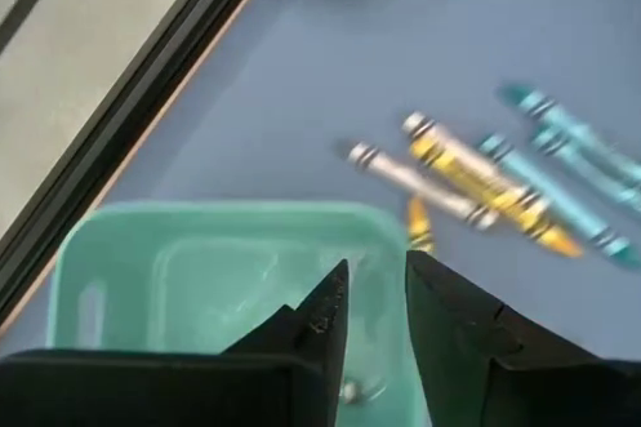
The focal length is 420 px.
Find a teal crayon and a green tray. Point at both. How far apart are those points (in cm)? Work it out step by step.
Teal crayon: at (569, 209), depth ≈ 19.5 cm
Green tray: at (178, 271), depth ≈ 22.9 cm
Gap in the image plane ≈ 19.9 cm
Depth gap = 22.9 - 19.5 = 3.4 cm
Distance = √(gap in the image plane² + depth gap²) = √(19.9² + 3.4²) = 20.2 cm
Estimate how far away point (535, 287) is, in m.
0.198
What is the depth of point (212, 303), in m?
0.224
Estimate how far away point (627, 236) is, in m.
0.193
